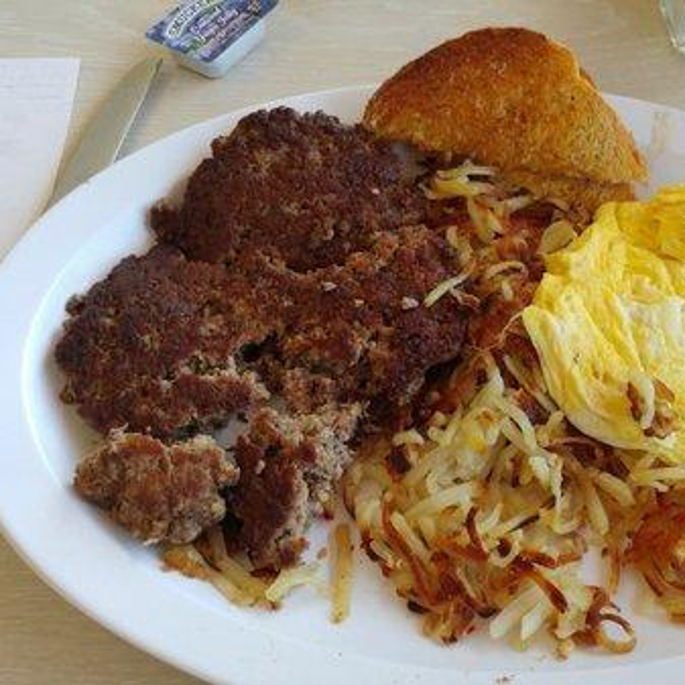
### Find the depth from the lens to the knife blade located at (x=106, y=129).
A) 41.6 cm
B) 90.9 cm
A)

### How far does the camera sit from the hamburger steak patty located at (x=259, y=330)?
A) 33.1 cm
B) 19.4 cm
A)

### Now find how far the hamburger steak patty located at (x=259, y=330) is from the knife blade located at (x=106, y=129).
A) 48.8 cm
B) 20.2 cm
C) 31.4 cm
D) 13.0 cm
D)

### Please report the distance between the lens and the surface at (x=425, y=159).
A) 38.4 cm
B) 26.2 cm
A)

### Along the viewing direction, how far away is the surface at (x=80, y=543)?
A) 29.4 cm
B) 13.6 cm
A)

